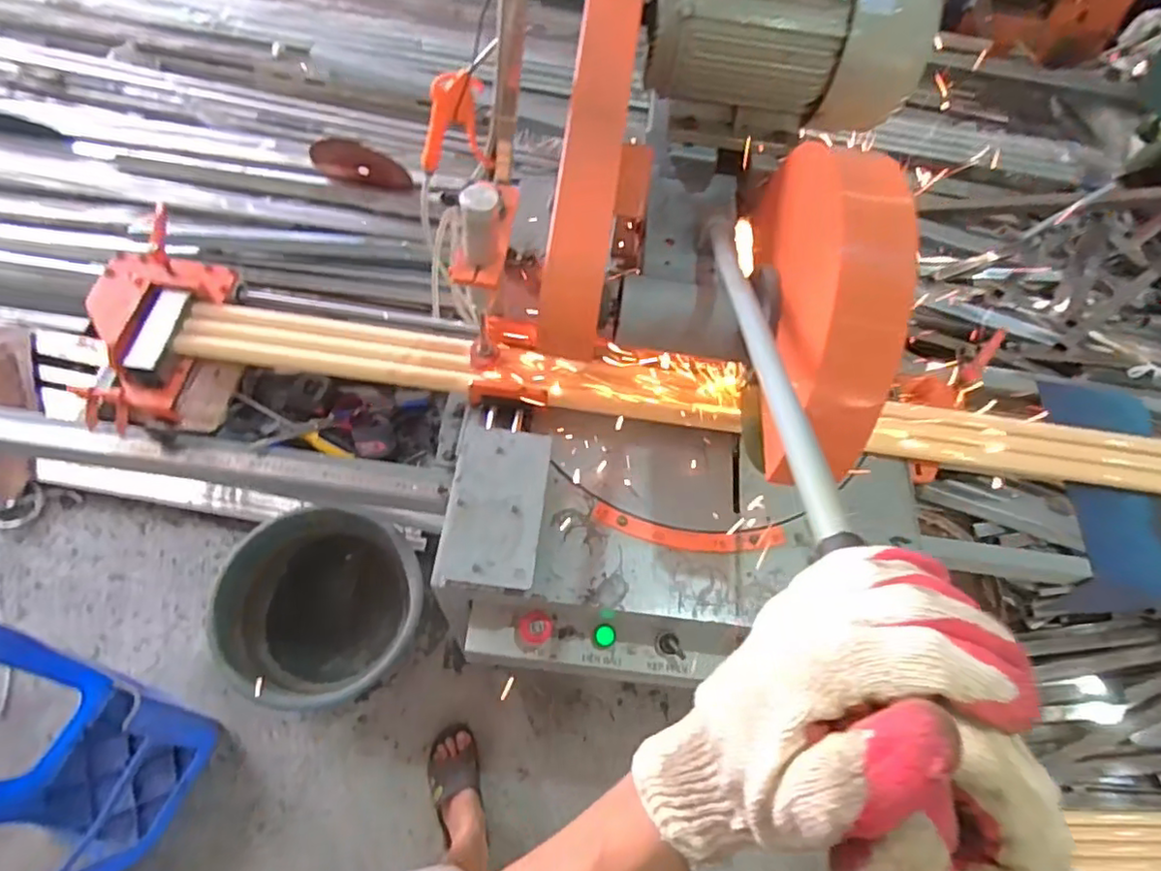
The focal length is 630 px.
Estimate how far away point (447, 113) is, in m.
0.749
